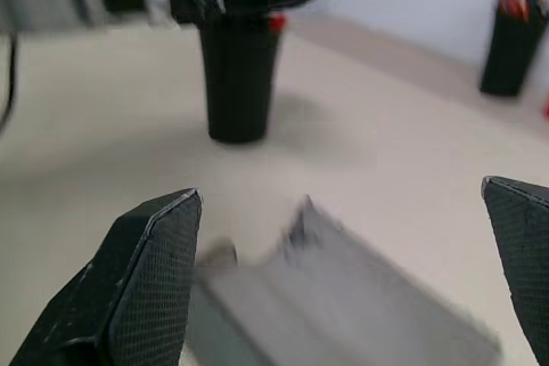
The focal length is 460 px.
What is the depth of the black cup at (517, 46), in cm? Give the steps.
Actual size ≈ 10.3 cm
Opposite edges: (506, 96), (524, 19)
Size in pixels = √((524 − 506)² + (96 − 19)²) = 79 px
Depth = focal length × actual size / size in pixels = 460 × 10.3 / 79 = 60.0 cm
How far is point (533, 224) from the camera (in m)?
0.080
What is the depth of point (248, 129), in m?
0.433
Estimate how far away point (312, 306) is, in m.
0.278
